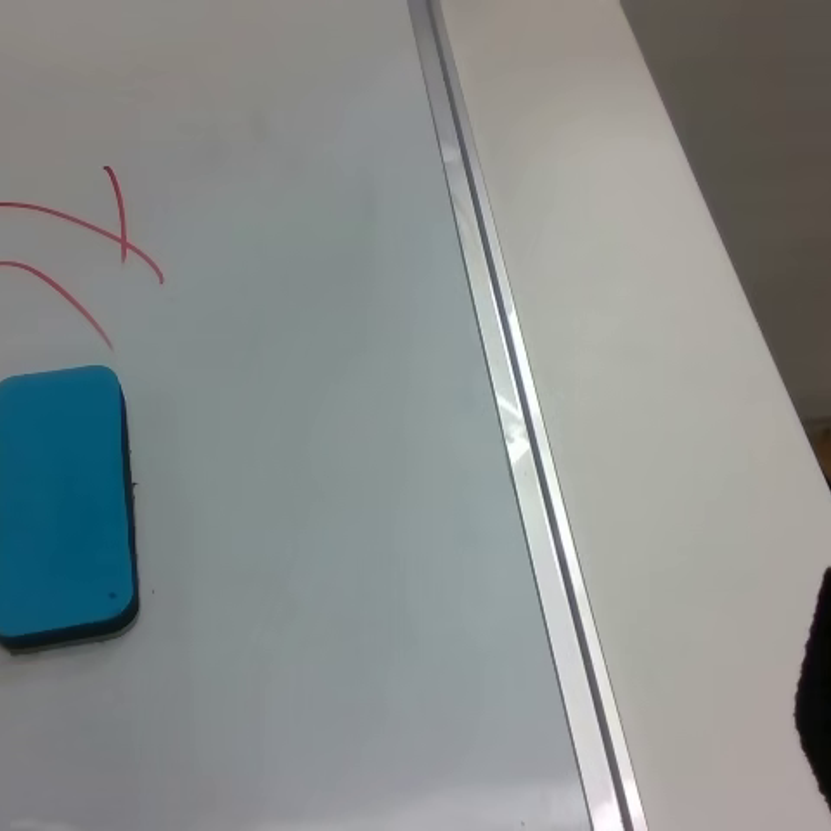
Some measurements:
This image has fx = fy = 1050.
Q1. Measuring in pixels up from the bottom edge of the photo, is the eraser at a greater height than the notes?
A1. no

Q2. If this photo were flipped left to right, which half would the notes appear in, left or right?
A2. right

